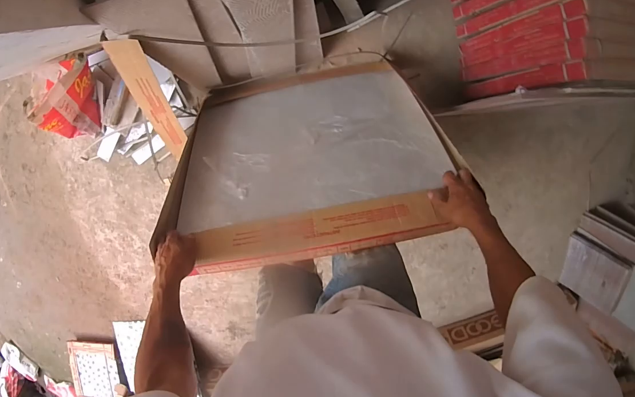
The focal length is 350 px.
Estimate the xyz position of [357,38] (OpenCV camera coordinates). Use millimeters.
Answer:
(135, -504, 1032)

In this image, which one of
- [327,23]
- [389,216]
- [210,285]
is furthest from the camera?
[210,285]

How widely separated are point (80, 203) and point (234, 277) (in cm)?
76.3

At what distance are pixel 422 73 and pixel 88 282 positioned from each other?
5.864 feet

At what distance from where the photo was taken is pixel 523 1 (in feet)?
2.02

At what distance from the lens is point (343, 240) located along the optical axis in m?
0.64

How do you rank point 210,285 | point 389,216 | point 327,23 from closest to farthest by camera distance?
1. point 389,216
2. point 327,23
3. point 210,285

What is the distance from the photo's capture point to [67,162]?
1.19 meters

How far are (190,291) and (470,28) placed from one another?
1.55 m

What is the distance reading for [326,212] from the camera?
67.9cm

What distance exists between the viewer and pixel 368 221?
65.1 centimetres

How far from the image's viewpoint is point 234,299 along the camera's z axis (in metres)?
1.52

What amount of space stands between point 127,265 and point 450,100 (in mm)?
1501

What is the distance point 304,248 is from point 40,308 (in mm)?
2119

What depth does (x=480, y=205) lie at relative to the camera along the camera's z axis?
551mm

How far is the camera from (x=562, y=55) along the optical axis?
56.0 cm

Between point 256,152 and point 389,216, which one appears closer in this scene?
point 389,216

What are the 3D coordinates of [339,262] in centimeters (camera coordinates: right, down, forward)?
(4.1, 11.5, 63.4)

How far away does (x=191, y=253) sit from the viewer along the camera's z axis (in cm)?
59.2

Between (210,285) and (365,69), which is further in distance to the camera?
(210,285)

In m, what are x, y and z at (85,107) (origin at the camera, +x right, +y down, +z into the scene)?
(-0.766, -0.306, 0.963)

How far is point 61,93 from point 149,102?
11.19 inches

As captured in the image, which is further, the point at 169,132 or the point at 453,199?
the point at 169,132
